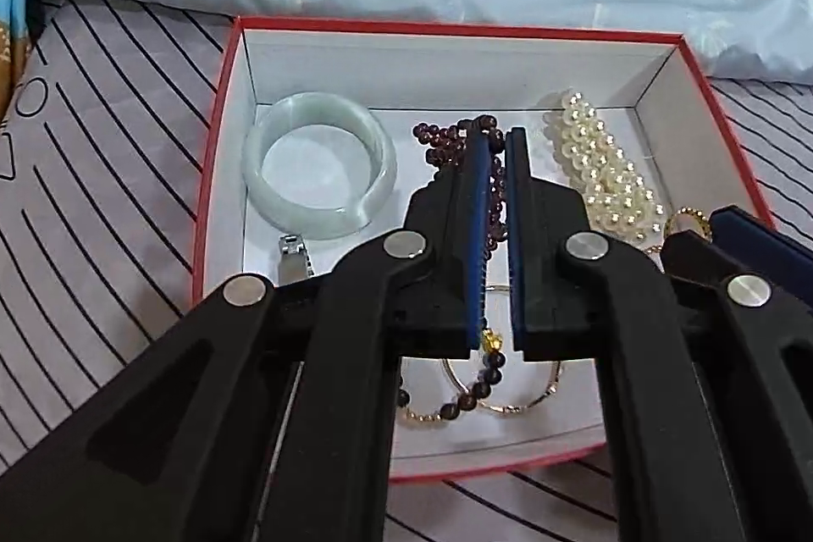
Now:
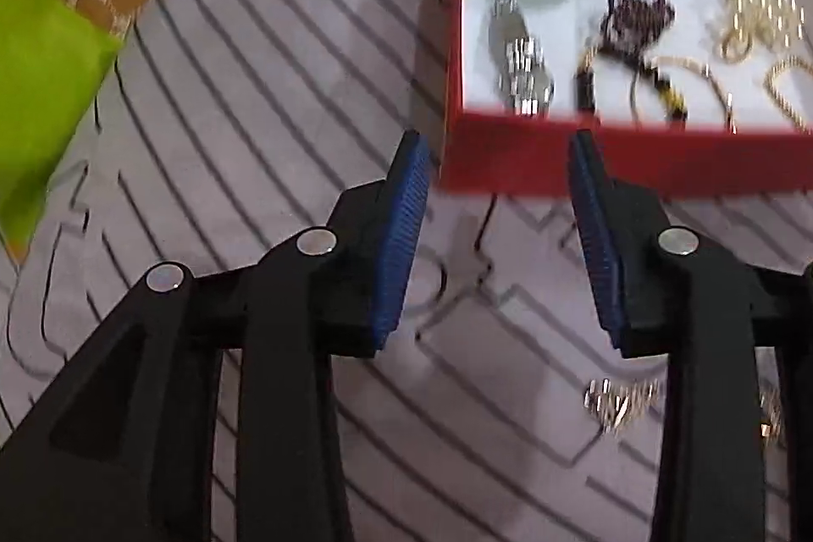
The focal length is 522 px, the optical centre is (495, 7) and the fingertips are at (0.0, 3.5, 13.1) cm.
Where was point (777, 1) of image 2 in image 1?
[627, 193]
